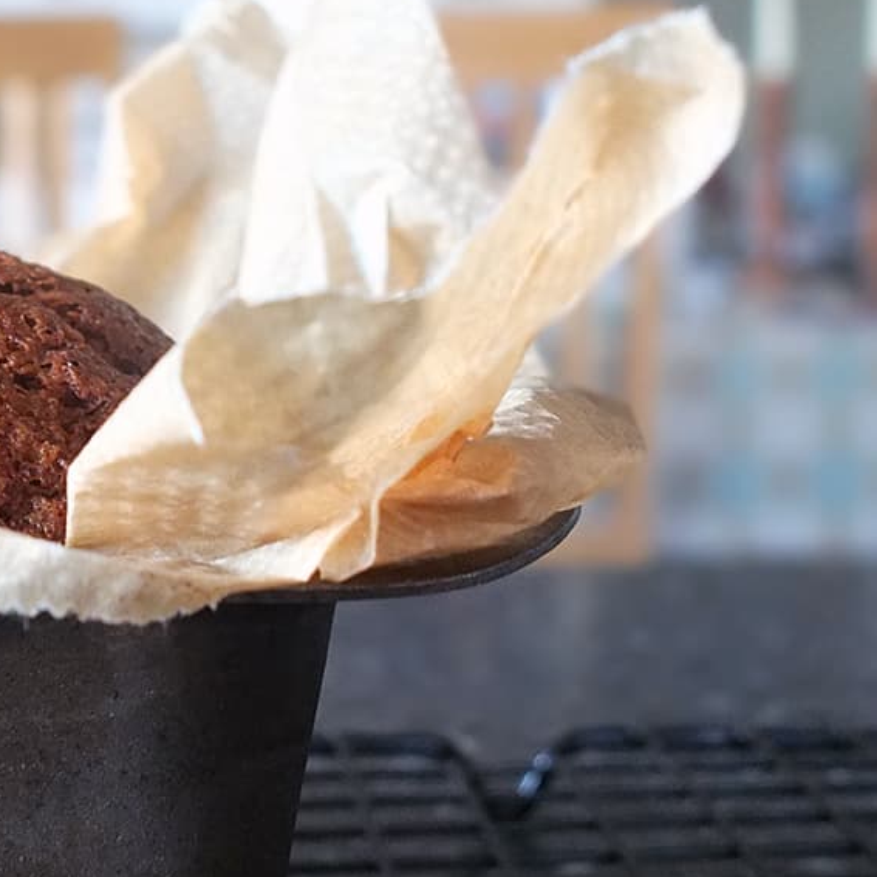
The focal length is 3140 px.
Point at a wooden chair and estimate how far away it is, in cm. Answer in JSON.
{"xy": [574, 342], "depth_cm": 346.2}
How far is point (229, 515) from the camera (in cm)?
229.0
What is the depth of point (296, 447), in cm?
228.0
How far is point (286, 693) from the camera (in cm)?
227.6
